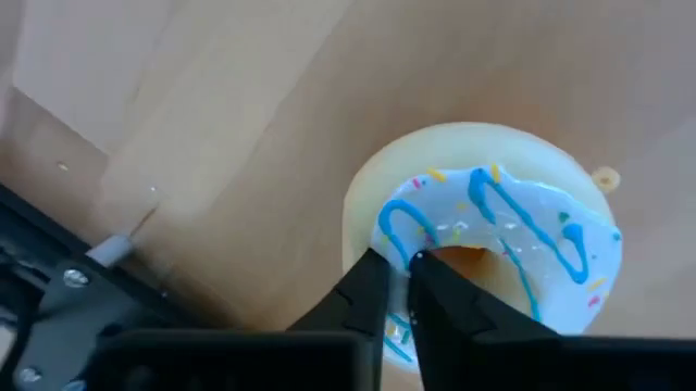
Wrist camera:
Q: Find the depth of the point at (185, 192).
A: about 138 millimetres
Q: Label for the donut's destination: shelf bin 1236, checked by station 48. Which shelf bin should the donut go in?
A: Shelf bin 1236
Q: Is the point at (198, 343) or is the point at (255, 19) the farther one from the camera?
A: the point at (255, 19)
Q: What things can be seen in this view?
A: An iced donut, a black gripper, a small beige ring and a brown surface
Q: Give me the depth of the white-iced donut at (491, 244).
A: about 89 millimetres
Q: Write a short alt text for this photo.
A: A black gripper reaches over a toy-like donut with white icing on a brown surface.
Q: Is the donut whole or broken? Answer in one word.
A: Whole
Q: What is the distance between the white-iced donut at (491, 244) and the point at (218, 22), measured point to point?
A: about 104 millimetres
